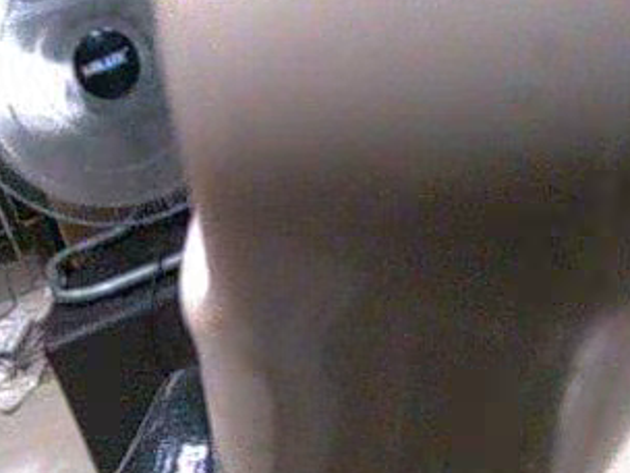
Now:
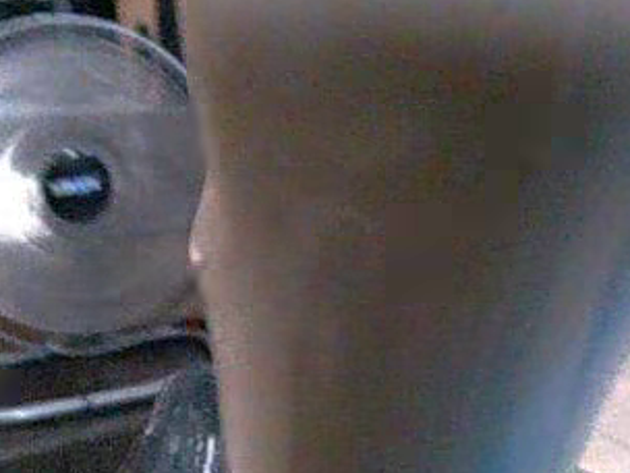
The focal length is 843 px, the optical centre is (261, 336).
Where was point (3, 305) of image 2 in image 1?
[68, 192]
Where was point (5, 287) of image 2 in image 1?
[65, 174]
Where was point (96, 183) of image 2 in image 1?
[122, 57]
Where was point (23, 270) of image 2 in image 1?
[77, 155]
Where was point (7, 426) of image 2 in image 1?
[94, 300]
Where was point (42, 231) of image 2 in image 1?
[84, 114]
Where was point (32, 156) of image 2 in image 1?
[60, 44]
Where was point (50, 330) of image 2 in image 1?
[114, 205]
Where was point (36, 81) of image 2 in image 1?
out of view
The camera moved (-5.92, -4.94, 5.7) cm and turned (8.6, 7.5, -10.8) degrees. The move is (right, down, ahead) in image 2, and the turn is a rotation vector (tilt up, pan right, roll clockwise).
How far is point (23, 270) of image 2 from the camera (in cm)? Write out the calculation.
In image 1: (77, 155)
Lens distortion: small
With the camera's turn undone = (77, 155) rotated by (-8.6, -7.5, 10.8) degrees = (-10, 238)
Parallax in x = -10 - 23 = -33 px
Pixels from centre = -10 - 261 = -271 px
Depth = (focal length · move right - pixels from centre · move ahead) / parallax = (843 · (-5.92) - (-271) · 5.7) / (-33) = (-4990.56 - (-1544.7)) / (-33) = -3445.86 / (-33) = 104.4 cm
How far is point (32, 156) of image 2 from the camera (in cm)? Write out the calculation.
In image 1: (60, 44)
Lens distortion: small
With the camera's turn undone = (60, 44) rotated by (-8.6, -7.5, 10.8) degrees = (-2, 129)
Parallax in x = -2 - 32 = -34 px
Pixels from centre = -2 - 261 = -263 px
Depth = (focal length · move right - pixels from centre · move ahead) / parallax = (843 · (-5.92) - (-263) · 5.7) / (-34) = (-4990.56 - (-1499.1)) / (-34) = -3491.46 / (-34) = 102.7 cm
